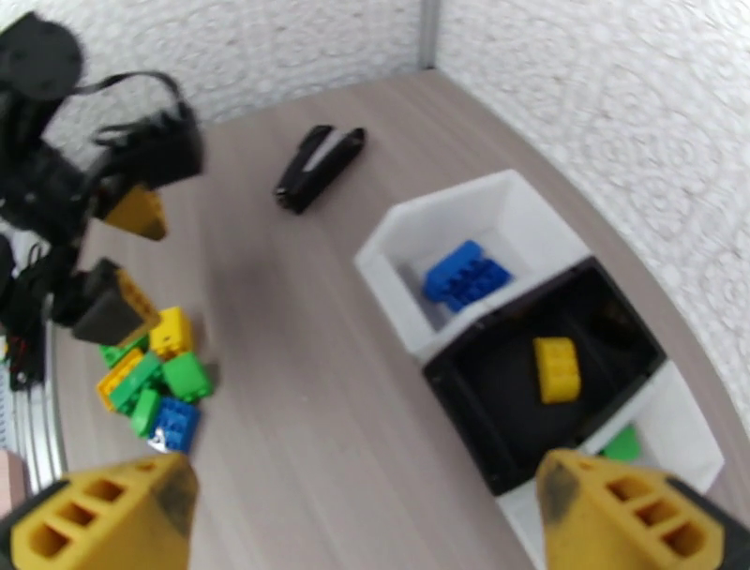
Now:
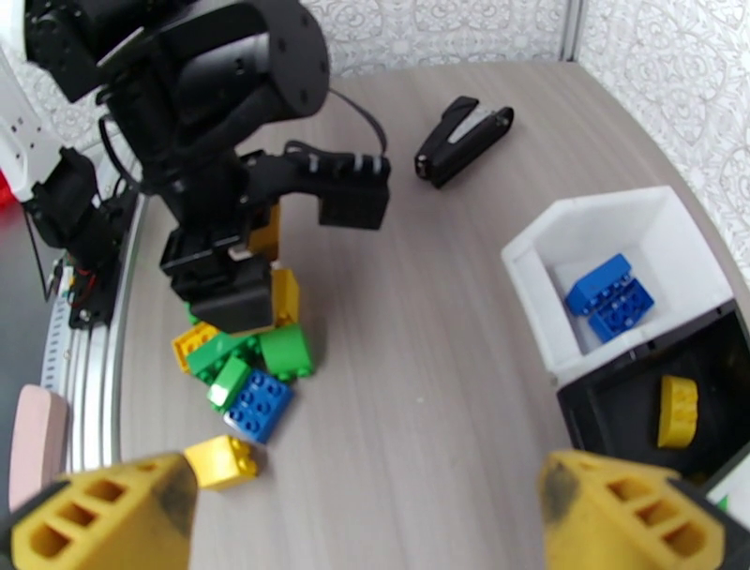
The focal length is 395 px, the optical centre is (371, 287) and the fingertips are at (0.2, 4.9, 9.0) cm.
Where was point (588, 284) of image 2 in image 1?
[440, 272]
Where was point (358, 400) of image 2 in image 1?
[253, 409]
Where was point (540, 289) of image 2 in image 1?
[390, 285]
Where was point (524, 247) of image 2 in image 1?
[371, 251]
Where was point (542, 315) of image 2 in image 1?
[396, 307]
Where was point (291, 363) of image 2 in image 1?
[191, 386]
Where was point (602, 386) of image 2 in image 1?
[462, 359]
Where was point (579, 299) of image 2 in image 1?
[433, 287]
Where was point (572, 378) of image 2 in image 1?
[430, 356]
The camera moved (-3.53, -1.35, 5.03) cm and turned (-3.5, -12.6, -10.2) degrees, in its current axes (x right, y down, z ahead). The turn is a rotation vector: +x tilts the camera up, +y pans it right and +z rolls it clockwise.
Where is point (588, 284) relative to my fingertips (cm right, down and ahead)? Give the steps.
In image 1: (440, 272)
Lens distortion: too large to triangulate
Depth by eye: about 28.0 cm
Right of the camera: about 17.5 cm
Down from the camera: about -0.3 cm
From the fingertips = (right, down, depth) - fingertips = (17.5, -0.3, 28.0) - (0.2, 4.9, 9.0) = (17.3, -5.2, 19.0) cm
If I closed now, would that point be between the fingertips? no
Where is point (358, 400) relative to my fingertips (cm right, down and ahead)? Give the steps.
In image 1: (253, 409)
Lens distortion: too large to triangulate
Depth by eye: about 28.7 cm
Right of the camera: about -1.0 cm
Down from the camera: about 8.5 cm
From the fingertips = (right, down, depth) - fingertips = (-1.0, 8.5, 28.7) - (0.2, 4.9, 9.0) = (-1.2, 3.6, 19.7) cm
If I closed now, would that point be between the fingertips? no
